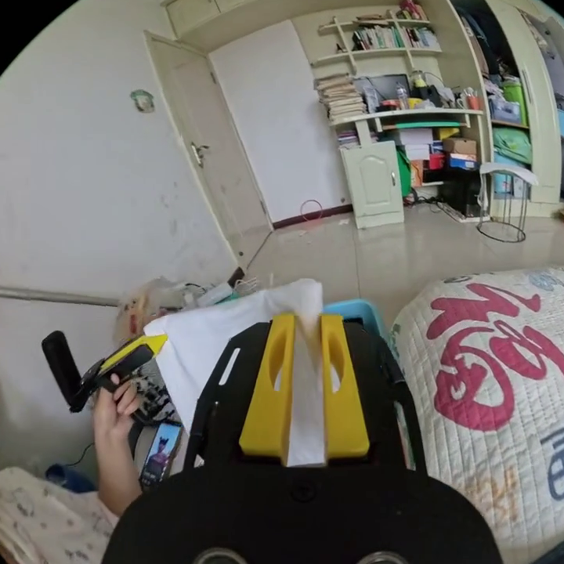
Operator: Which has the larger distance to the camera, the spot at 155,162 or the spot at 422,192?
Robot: The spot at 422,192.
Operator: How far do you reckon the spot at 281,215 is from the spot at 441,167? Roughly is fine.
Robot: 2.1 metres.
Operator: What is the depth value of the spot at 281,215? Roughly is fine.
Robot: 3.1 metres.
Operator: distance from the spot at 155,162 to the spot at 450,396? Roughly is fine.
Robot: 1.8 metres.
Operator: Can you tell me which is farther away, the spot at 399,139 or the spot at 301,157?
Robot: The spot at 301,157.
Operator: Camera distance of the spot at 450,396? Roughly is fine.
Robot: 0.2 metres.
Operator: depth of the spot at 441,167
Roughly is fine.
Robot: 1.9 metres.
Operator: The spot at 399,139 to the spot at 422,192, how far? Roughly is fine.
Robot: 0.7 metres.
